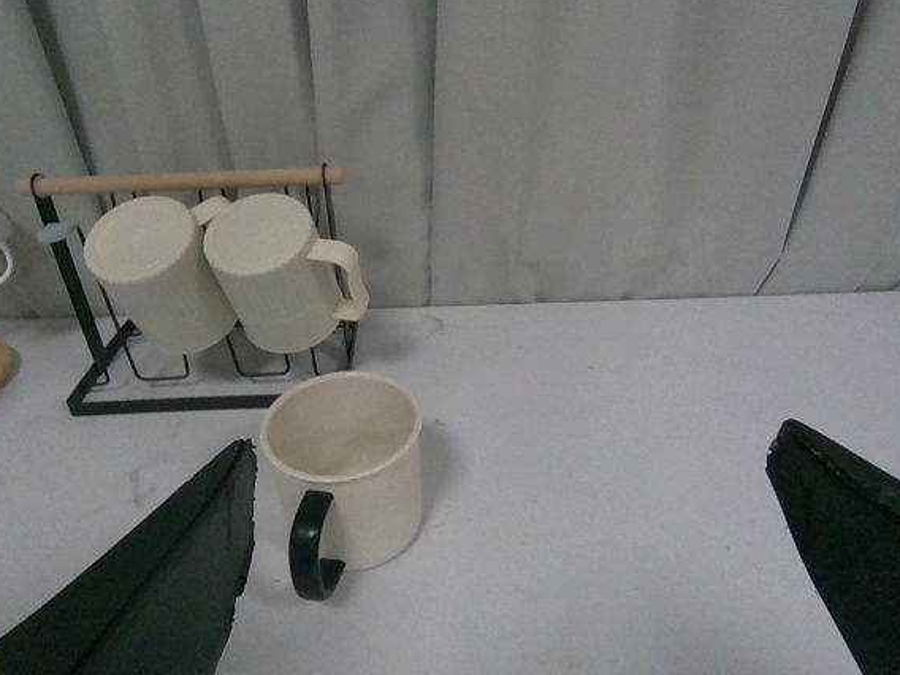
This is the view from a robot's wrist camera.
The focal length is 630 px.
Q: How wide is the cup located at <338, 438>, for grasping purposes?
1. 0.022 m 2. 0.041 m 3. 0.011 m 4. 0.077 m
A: 4. 0.077 m
